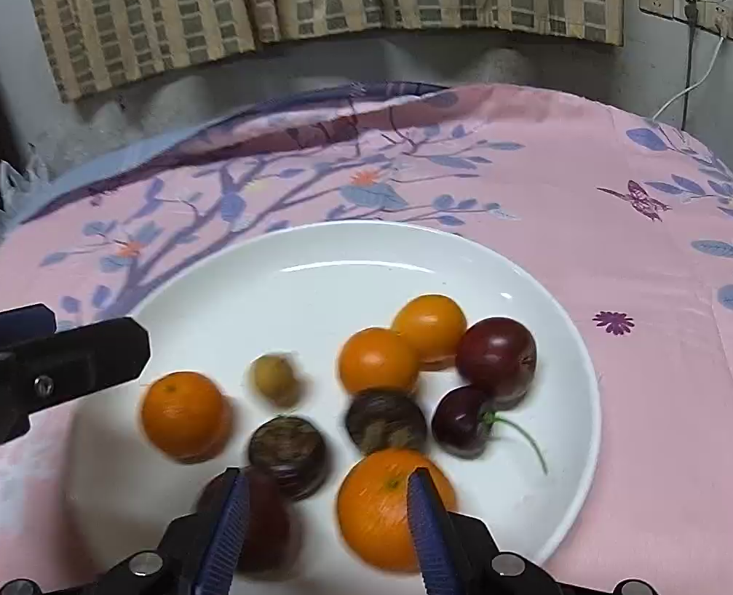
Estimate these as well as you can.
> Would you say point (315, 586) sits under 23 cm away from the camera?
Yes.
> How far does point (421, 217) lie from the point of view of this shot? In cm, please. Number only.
34.9
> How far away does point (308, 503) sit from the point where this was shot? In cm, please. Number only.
17.1
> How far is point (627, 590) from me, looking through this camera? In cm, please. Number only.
6.0
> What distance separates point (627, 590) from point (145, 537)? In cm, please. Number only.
17.9
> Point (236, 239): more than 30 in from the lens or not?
No.
